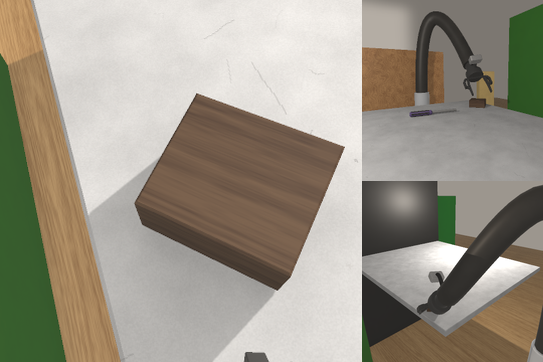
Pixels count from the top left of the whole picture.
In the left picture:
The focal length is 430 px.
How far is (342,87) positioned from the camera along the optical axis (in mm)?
204

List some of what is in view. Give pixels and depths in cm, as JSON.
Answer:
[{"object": "block", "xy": [238, 189], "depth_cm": 15.7}]

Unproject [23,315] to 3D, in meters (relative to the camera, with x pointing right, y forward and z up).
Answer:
(-0.303, 0.807, -0.259)

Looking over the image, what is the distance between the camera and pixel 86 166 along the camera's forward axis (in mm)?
193

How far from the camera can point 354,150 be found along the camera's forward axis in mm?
192

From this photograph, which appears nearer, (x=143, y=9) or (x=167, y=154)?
(x=167, y=154)

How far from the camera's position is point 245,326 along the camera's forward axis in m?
0.164

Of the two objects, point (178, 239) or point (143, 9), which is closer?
point (178, 239)

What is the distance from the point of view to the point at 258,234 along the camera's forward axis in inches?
5.89

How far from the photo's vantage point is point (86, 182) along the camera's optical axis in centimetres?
19.0

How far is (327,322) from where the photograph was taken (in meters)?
0.164

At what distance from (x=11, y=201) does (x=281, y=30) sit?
86.0 cm

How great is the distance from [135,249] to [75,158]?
5.1 cm

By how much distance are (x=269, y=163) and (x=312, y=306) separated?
0.055 metres

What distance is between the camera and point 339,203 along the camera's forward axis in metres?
0.182

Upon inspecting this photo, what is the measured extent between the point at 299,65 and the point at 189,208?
99mm

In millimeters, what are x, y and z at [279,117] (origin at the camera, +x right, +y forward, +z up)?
(43, 199, 28)
